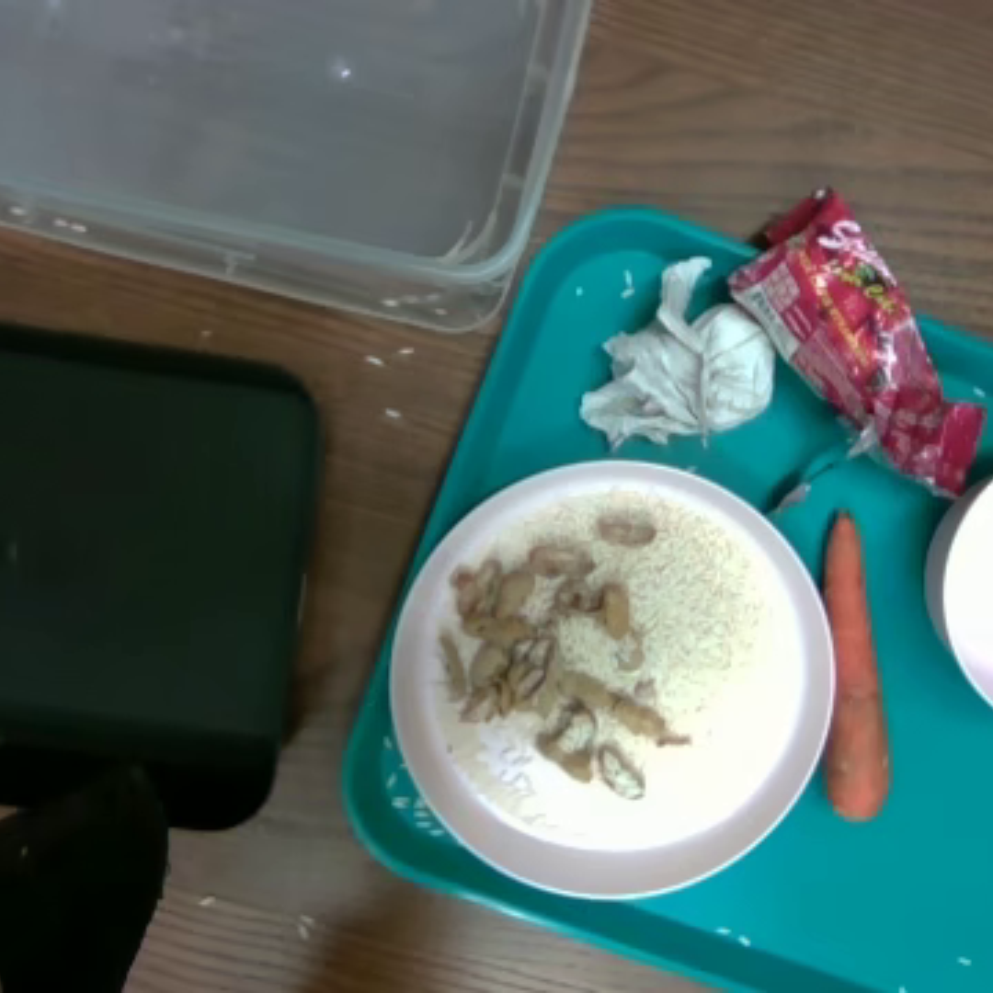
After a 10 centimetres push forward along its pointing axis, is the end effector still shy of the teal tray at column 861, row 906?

Yes.

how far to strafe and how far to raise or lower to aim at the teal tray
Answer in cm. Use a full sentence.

The alignment correction needed for the teal tray in the tool frame is 12.3 centimetres right and 27.4 centimetres down.

